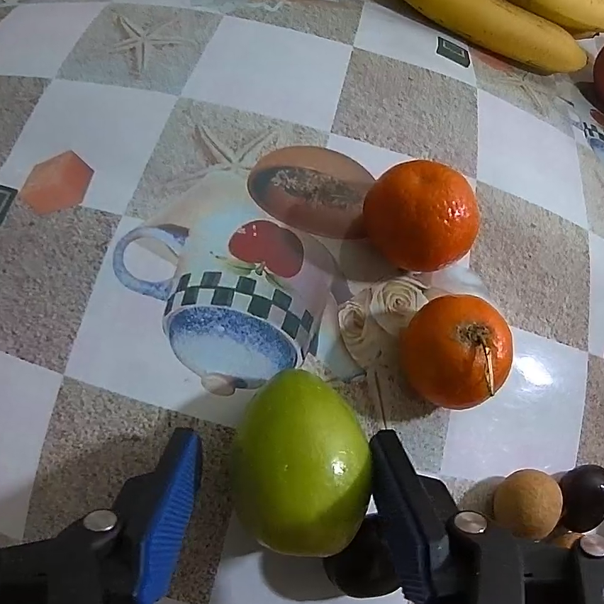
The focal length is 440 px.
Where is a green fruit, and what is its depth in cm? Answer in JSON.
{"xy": [298, 459], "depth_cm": 10.3}
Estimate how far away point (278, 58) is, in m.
0.178
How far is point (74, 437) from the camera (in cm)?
13.0
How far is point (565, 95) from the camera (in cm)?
20.6
